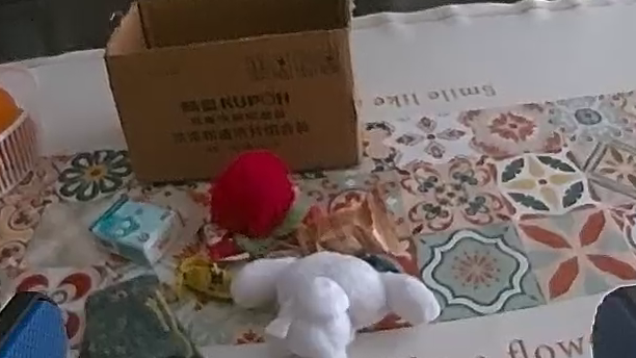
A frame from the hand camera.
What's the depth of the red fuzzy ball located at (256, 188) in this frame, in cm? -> It's about 53.0 cm away.
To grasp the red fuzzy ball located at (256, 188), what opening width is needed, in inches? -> Just about 2.6 in.
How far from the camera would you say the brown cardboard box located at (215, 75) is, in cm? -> That's 57.3 cm.
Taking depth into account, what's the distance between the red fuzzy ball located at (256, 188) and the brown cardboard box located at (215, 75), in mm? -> Roughly 114 mm in a straight line.
